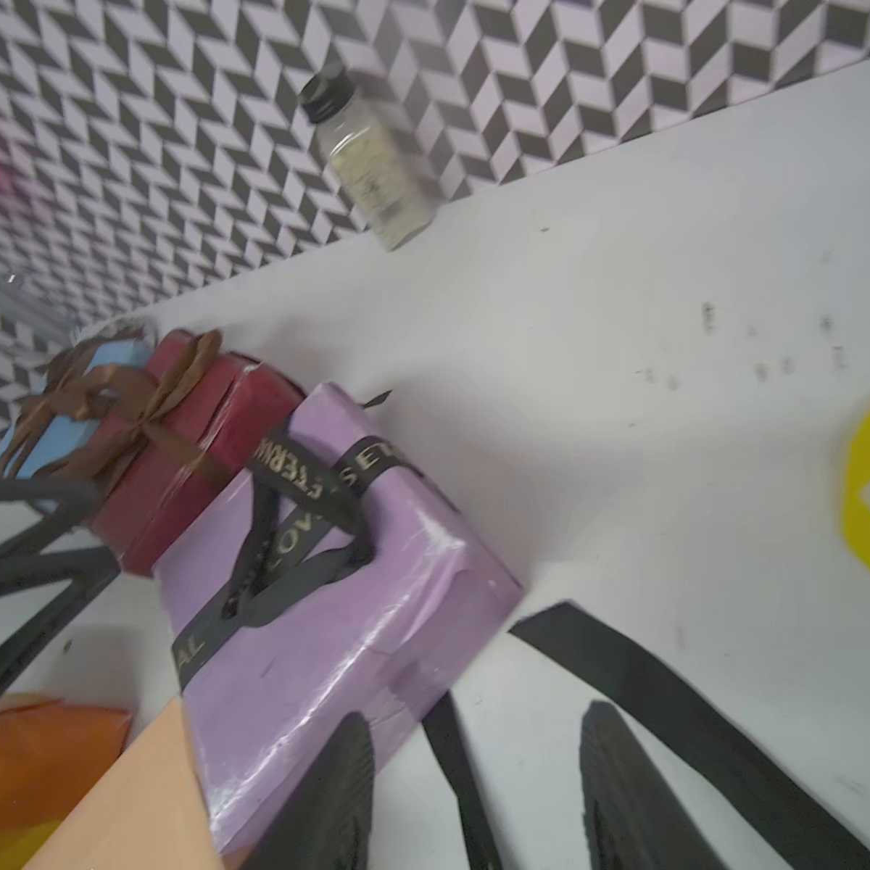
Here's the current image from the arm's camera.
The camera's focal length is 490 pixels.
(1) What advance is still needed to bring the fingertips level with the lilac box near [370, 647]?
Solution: To be level with the lilac box near [370, 647], the gripper must still advance 6.8 cm.
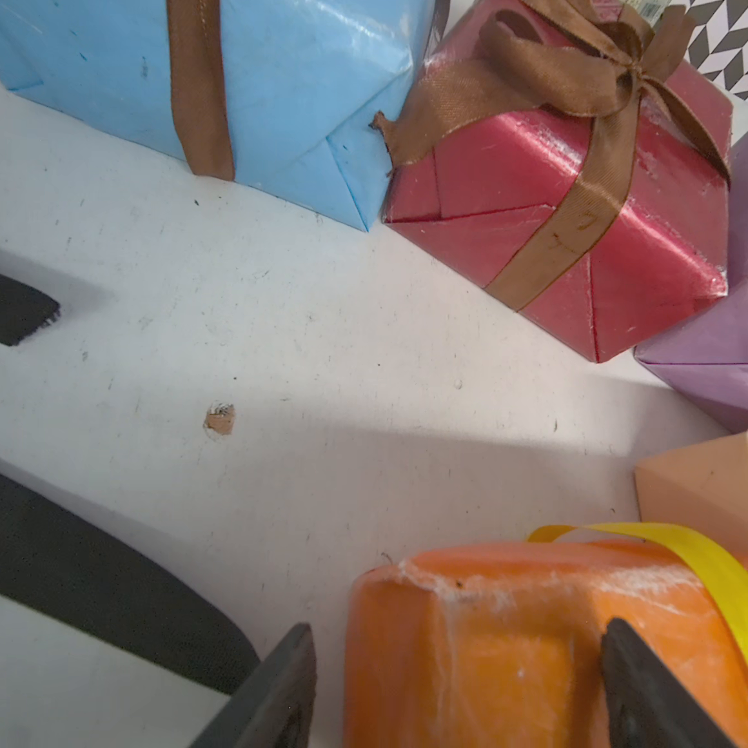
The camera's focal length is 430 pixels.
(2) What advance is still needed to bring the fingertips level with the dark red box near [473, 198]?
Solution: To be level with the dark red box near [473, 198], the gripper must still advance 12.4 cm.
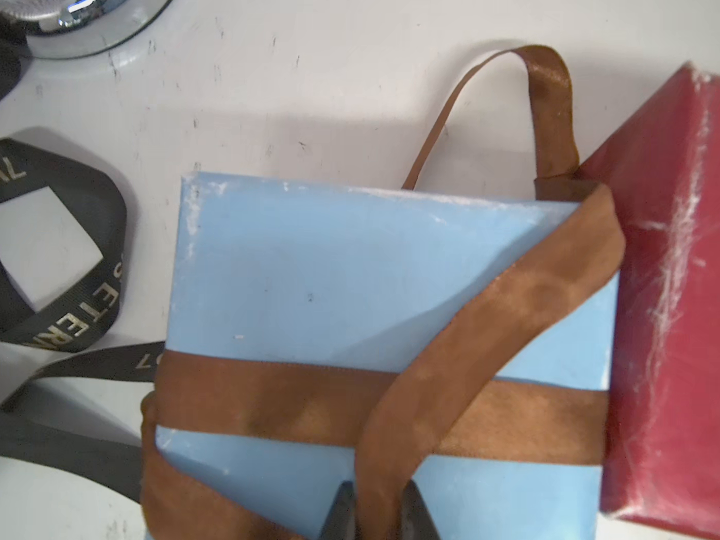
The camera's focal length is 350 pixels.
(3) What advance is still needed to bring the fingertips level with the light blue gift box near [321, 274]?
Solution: To be level with the light blue gift box near [321, 274], the gripper must still advance 3.0 cm.
